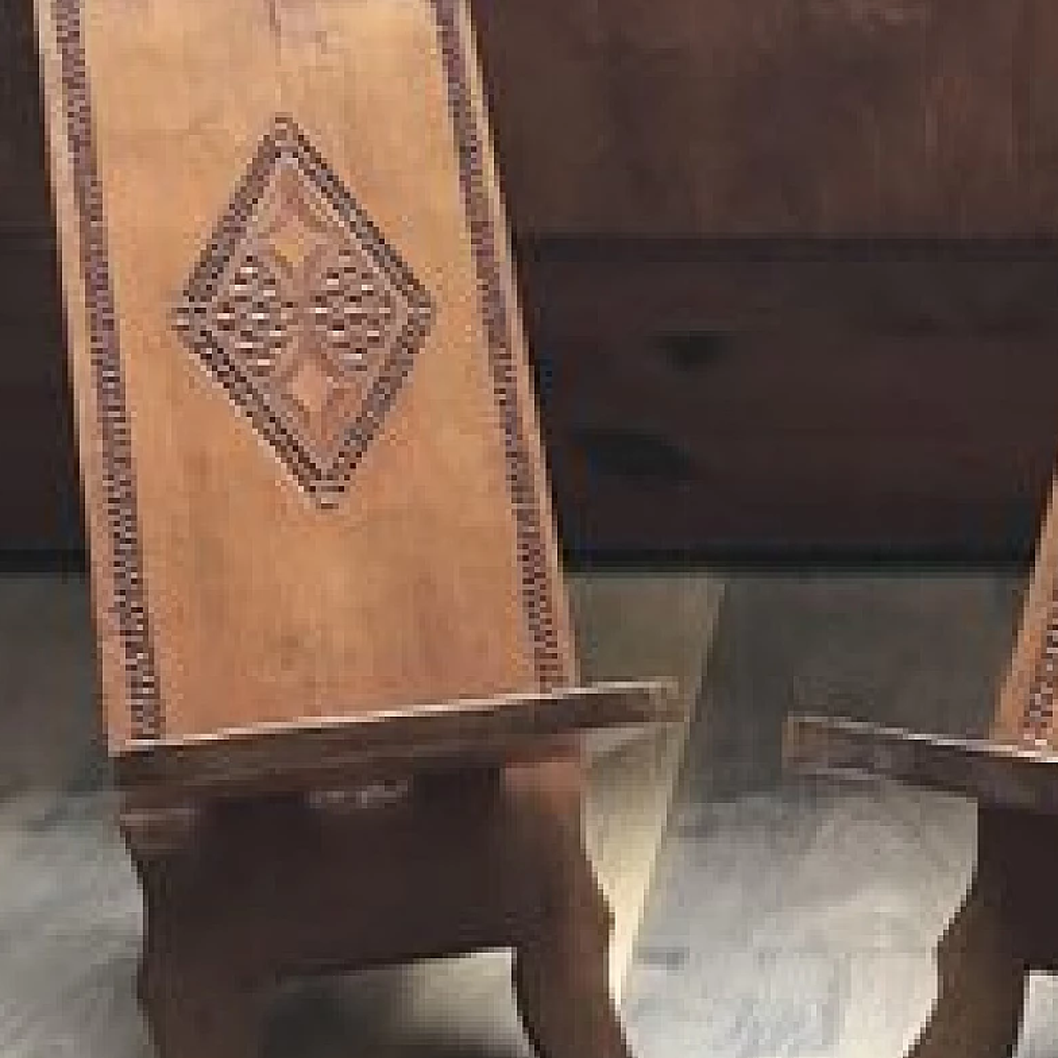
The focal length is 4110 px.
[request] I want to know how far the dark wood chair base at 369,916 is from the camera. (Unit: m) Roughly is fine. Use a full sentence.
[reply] Judging by eye, the dark wood chair base at 369,916 is 1.7 m from the camera.
